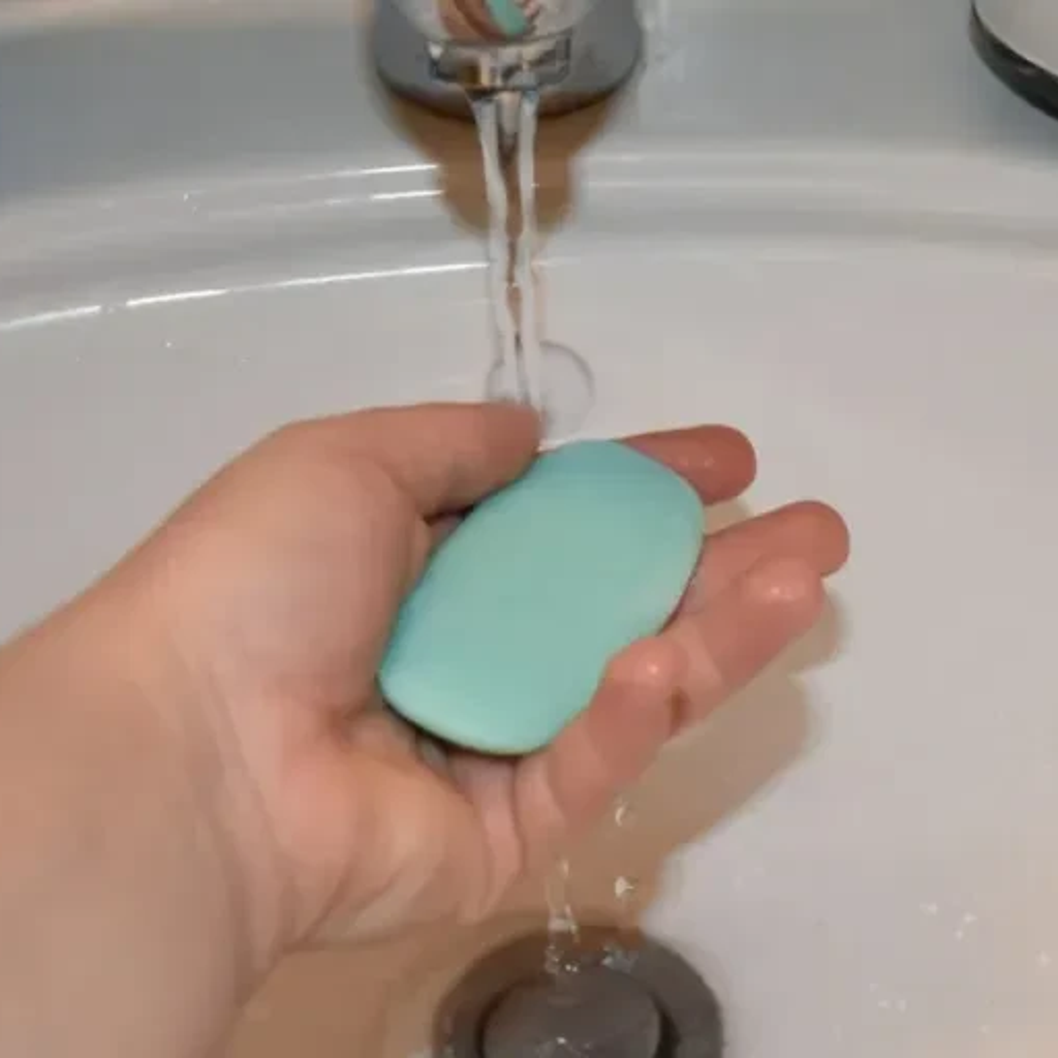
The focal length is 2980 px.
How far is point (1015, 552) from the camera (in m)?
0.710
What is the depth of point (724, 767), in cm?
73.5
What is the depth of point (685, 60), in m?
0.744
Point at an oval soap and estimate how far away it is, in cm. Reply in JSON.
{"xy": [540, 598], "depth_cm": 62.4}
